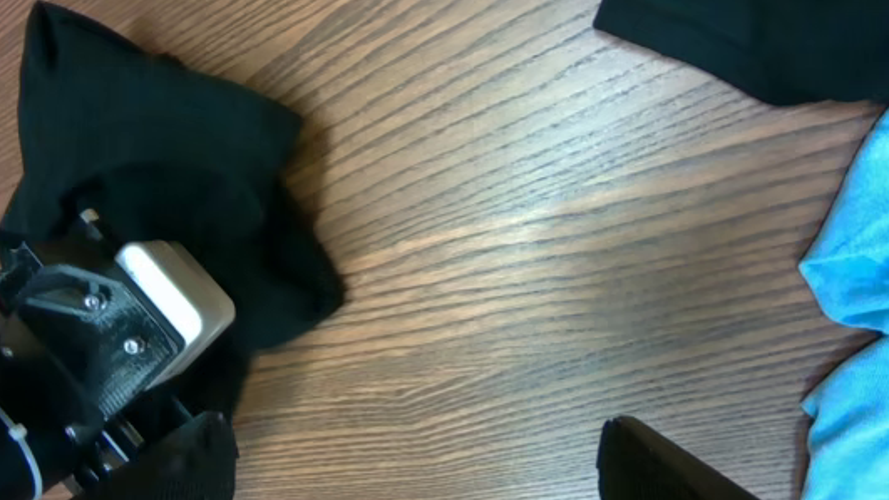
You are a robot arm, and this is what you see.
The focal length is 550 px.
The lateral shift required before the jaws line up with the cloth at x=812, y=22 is 13 centimetres right.
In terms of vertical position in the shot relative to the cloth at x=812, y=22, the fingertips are further down.
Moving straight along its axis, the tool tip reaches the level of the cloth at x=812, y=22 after 12 centimetres.
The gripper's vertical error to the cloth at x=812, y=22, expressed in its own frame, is 6 centimetres up.
